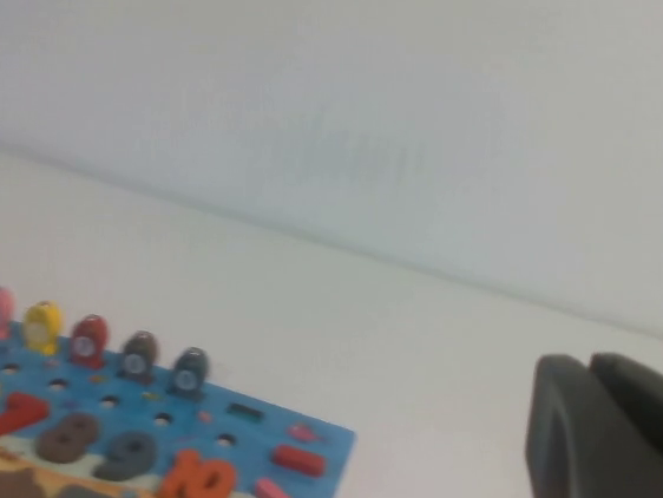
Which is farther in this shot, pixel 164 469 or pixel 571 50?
pixel 571 50

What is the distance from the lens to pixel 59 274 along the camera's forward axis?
599 millimetres

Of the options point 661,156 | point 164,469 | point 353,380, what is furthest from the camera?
point 661,156

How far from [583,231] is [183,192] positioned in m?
0.414

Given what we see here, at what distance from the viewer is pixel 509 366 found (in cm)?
61.1

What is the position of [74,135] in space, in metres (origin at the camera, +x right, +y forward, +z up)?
(-0.279, 0.776, 0.124)

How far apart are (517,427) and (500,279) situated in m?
0.238

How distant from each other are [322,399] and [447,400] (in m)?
0.101

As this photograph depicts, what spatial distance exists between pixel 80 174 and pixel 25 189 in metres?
0.078

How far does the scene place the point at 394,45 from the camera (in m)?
0.664

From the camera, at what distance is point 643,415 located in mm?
93

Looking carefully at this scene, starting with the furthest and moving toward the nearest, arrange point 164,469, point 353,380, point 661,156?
point 661,156 > point 353,380 > point 164,469

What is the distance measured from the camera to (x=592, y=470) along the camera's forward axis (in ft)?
0.259

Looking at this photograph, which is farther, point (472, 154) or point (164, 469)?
point (472, 154)

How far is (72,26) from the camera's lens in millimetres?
724

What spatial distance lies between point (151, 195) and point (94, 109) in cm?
10.7

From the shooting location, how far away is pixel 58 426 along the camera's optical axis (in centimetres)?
41.9

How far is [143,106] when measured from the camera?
0.744 meters

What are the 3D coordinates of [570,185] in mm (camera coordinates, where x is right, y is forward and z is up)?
(225, 685, 59)

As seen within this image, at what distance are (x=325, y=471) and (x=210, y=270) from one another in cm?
27.5

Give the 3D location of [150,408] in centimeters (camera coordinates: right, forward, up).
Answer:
(-11.7, 45.8, -10.4)

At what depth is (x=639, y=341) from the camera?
0.708 m
